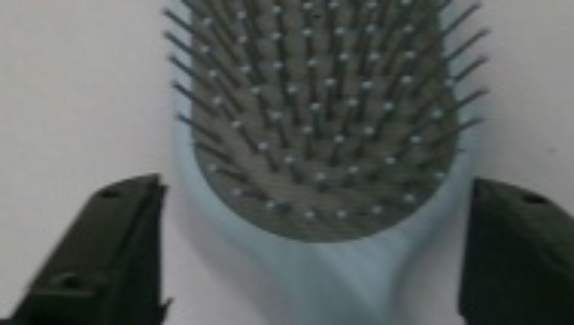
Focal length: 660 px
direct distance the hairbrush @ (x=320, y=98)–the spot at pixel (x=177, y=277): 6.0 cm.
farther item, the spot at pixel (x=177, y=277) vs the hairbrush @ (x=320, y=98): The spot at pixel (x=177, y=277).
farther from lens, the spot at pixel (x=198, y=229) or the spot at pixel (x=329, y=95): The spot at pixel (x=198, y=229).
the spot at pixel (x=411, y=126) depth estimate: 13.5 cm.
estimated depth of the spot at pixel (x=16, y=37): 18.9 cm.
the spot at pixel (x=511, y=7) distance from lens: 18.7 cm.
